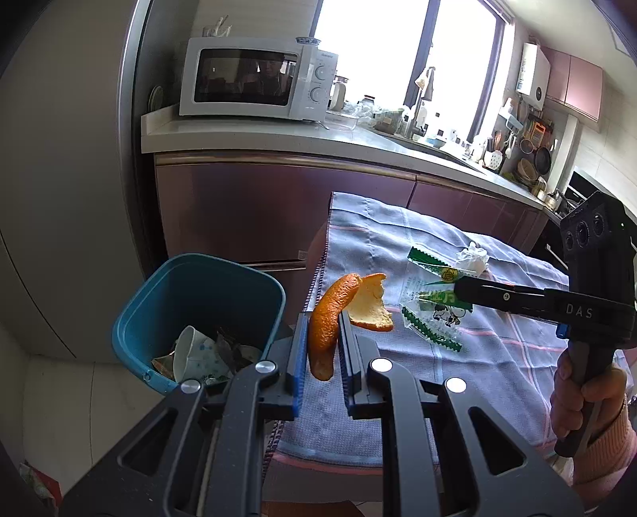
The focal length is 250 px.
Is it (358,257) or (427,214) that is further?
(427,214)

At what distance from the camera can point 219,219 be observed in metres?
0.569

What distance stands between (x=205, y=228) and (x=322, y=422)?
55.0 cm

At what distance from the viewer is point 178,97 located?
0.562m

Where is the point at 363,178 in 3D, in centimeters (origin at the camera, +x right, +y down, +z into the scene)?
(11.2, -21.0, 62.9)

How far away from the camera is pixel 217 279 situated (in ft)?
1.118

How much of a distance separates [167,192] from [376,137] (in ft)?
2.211

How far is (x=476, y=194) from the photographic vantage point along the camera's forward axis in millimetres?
826

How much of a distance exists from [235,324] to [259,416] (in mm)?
340

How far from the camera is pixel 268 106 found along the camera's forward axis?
593 millimetres

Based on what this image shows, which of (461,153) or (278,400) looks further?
(461,153)

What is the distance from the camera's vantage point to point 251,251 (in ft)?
2.181

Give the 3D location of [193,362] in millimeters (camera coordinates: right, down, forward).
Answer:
(-182, 150, 291)

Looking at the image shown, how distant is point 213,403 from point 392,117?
123.1 cm

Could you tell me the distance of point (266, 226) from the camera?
0.628 meters

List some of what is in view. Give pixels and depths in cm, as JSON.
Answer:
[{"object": "paper cup", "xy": [191, 352], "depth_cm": 28.7}, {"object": "blue bin", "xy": [255, 278], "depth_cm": 33.1}]

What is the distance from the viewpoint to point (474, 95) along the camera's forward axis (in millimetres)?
1248

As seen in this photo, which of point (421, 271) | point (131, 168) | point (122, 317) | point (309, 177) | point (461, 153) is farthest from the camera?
point (461, 153)
